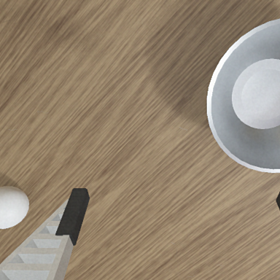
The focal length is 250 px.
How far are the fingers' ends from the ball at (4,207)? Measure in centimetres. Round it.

about 18 centimetres

